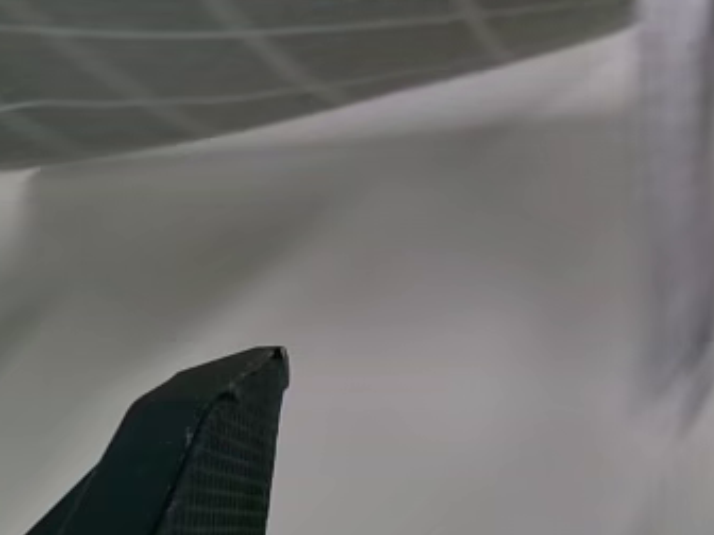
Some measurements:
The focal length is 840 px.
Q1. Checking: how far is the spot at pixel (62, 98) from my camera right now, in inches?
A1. 7 in.

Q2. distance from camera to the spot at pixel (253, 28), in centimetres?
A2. 14 cm.

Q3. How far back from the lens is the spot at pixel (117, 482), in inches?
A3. 3 in.

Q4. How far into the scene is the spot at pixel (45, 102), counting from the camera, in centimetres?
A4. 18 cm.

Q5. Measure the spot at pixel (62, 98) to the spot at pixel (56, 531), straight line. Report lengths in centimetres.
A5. 13 cm.

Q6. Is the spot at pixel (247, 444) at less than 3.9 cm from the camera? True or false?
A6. False.

